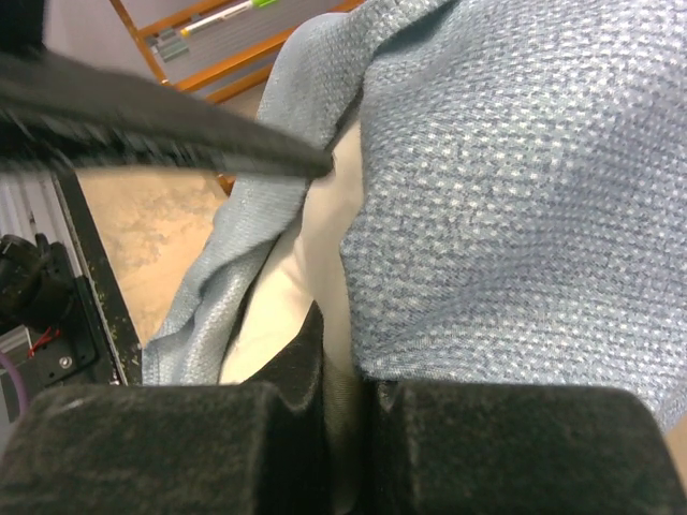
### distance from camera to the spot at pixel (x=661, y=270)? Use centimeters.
8.6 cm

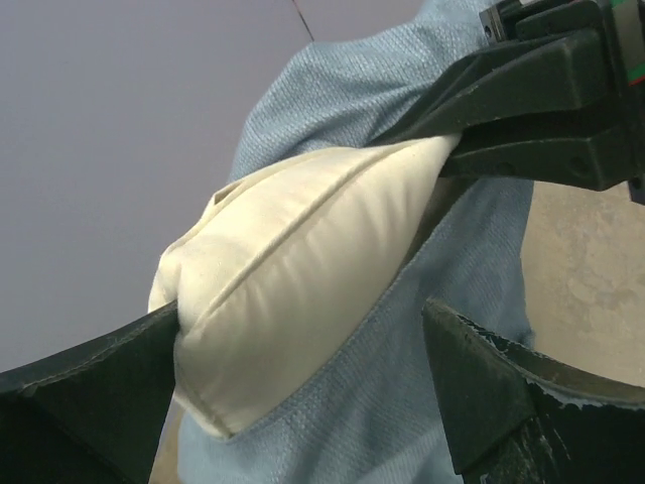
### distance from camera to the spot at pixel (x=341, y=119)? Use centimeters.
21.8 cm

